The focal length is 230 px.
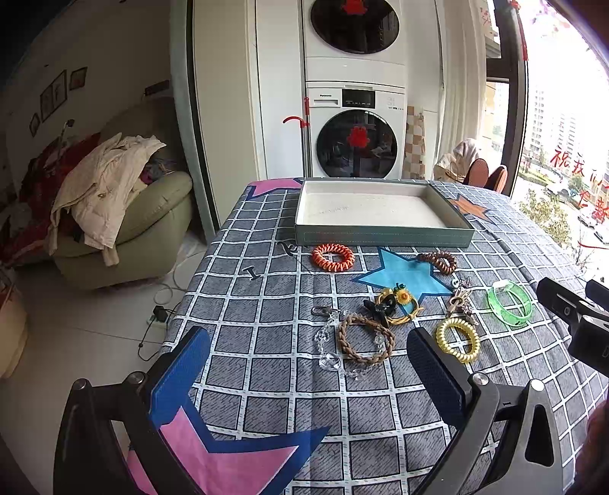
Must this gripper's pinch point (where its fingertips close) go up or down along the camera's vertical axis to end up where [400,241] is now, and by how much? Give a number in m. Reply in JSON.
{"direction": "up", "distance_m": 0.063}

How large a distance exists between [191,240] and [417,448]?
4.985 ft

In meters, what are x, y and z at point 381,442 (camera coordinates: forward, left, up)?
(0.133, -0.056, -0.138)

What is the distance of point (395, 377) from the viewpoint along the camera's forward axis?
179 mm

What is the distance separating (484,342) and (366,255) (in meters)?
0.196

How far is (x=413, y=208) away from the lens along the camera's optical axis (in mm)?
437

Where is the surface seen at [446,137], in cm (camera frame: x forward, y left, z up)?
(106.7, -82.2, 72.7)

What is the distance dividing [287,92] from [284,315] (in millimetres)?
1301

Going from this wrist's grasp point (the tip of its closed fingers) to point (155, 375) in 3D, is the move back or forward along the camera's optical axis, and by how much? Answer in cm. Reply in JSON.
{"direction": "back", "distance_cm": 6.5}

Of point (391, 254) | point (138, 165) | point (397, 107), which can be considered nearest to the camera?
point (391, 254)

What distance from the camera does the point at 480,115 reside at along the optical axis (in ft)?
2.717

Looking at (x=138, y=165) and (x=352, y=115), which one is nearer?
(x=138, y=165)

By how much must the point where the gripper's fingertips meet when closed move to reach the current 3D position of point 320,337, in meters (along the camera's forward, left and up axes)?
(0.089, -0.013, -0.040)

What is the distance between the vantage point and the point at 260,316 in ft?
0.809

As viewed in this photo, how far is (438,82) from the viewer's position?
106.7cm

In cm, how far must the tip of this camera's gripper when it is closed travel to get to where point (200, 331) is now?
5.9

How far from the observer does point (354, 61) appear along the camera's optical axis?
92.2 cm

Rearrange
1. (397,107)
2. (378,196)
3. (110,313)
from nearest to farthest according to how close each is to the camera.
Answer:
1. (378,196)
2. (110,313)
3. (397,107)

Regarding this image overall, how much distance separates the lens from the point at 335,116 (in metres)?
1.141

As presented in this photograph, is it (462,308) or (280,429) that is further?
(462,308)

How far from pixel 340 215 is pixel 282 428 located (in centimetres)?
34.4

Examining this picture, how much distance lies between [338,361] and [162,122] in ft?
4.665

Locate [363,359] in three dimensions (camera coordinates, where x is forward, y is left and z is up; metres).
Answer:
(0.189, -0.050, -0.086)

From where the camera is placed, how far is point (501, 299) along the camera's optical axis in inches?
9.23

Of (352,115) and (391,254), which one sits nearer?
(391,254)

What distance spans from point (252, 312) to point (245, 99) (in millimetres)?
999

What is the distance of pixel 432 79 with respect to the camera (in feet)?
3.467
